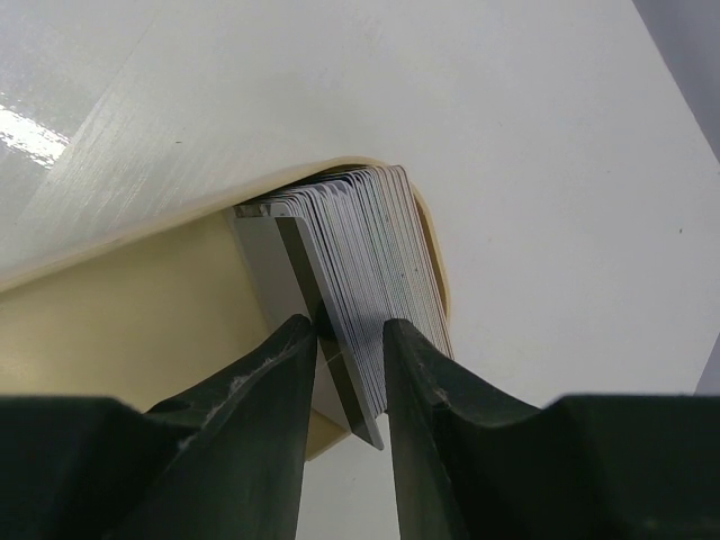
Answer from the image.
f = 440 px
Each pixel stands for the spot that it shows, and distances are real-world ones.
[request] So how far is pixel (530,29) from pixel (503,110)?
[reply] 5 cm
[request] Is the distance from the camera to pixel (365,312) smaller than the distance from the camera to pixel (503,110)? Yes or no?
[reply] yes
[request] How much distance separates the camera from pixel (638,159)?
[reply] 34 cm
